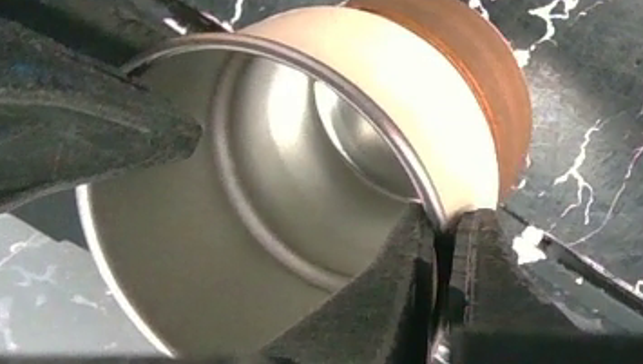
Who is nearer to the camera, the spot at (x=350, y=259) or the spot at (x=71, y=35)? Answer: spot at (x=71, y=35)
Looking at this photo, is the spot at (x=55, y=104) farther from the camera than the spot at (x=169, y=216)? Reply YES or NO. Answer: NO
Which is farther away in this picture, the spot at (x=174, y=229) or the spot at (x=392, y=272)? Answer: spot at (x=174, y=229)
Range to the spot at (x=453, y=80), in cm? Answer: 15.9
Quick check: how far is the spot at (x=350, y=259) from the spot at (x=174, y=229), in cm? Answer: 4.1
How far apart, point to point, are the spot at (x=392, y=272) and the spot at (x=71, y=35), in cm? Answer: 7.3
